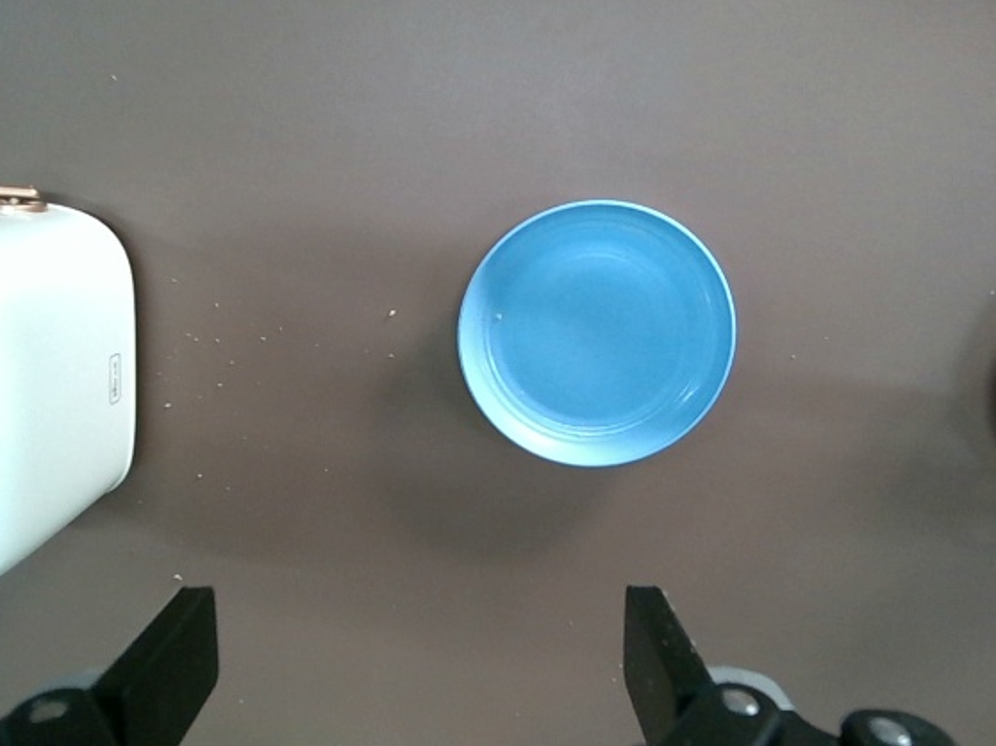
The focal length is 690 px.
Move the jaws to point at the blue plate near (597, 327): how far each way? Reply in plain English. -> The gripper is lined up with the blue plate once it moves 10.6 cm right and 4.0 cm up.
Suppose you drive the end effector forward by 25 cm. Would you still come up short of the blue plate? -> Yes.
Find the depth of the white toaster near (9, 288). Reply in plain English. -> The image puts the white toaster at a depth of 38.8 cm.
To center the white toaster on the gripper's axis, what sideways and vertical motion is required? Reply in plain English. -> To face the white toaster head-on, the hand should translate 24.9 cm left and 7.1 cm up.
